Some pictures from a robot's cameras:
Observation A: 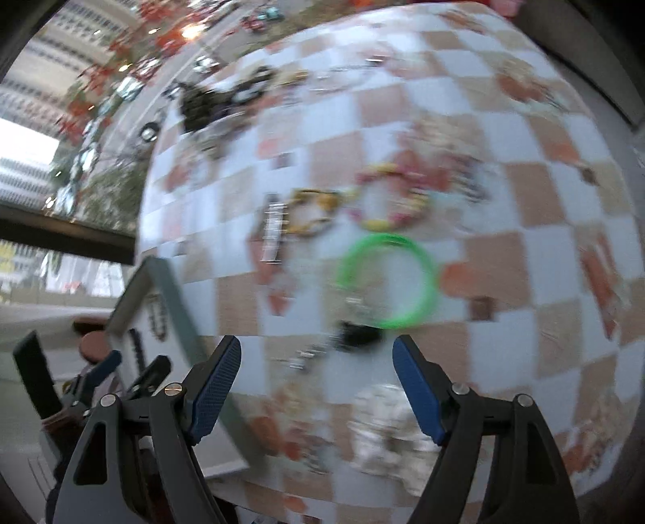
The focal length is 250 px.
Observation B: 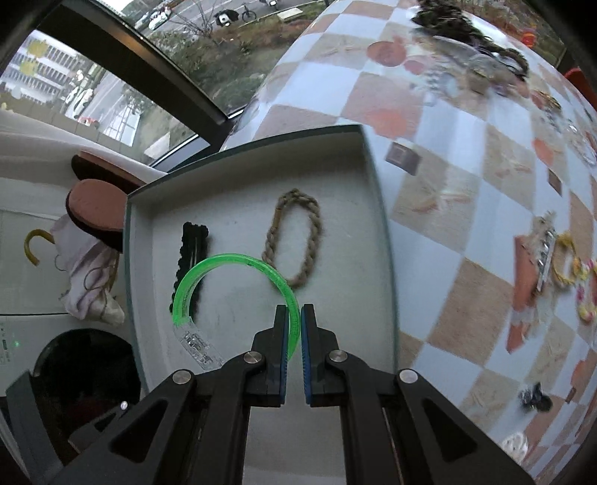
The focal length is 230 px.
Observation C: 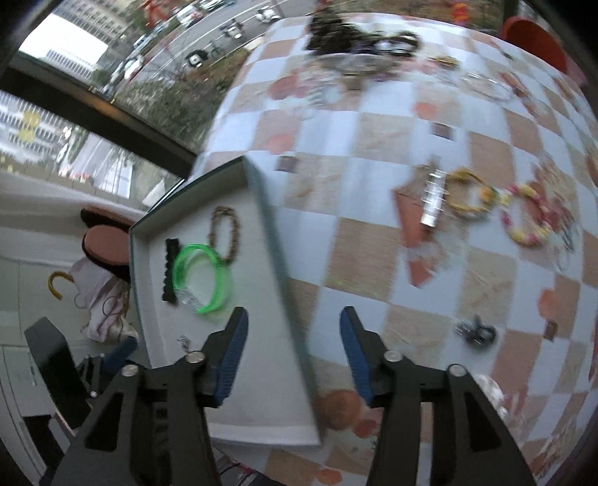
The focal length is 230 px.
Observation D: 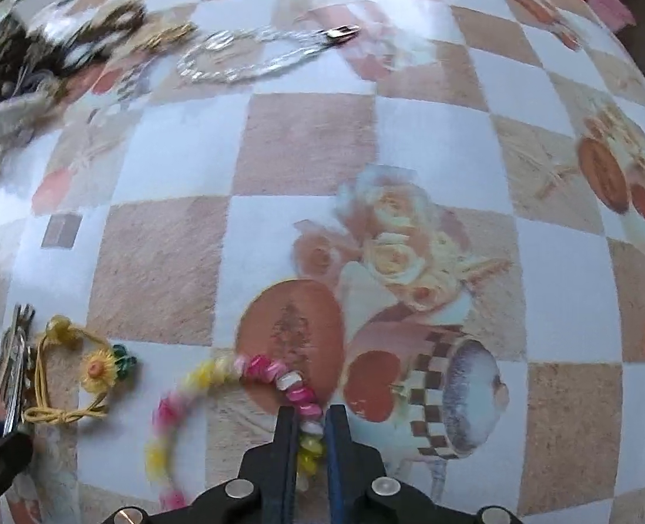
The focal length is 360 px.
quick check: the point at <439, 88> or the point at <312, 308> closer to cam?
point at <312, 308>
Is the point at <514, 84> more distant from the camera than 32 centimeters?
No
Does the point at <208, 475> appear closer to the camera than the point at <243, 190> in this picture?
Yes
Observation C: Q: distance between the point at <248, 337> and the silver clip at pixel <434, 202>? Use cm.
22.2
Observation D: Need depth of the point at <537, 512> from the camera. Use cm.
10.6
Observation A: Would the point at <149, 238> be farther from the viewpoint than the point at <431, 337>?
Yes
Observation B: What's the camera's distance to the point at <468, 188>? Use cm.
13.0
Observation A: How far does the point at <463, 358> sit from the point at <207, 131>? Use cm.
40.2
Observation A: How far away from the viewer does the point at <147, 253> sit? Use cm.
33.6
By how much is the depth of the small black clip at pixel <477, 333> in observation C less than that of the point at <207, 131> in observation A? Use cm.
13.6
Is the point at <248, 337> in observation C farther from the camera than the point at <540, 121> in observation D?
Yes
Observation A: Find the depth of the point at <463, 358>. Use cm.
16.7
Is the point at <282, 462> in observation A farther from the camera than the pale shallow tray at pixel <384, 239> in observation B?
Yes
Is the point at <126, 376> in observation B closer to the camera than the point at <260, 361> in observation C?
No
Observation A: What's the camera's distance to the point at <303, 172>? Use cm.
24.4
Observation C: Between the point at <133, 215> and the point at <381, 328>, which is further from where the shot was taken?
point at <133, 215>
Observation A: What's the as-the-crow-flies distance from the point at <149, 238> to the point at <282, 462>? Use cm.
37.8
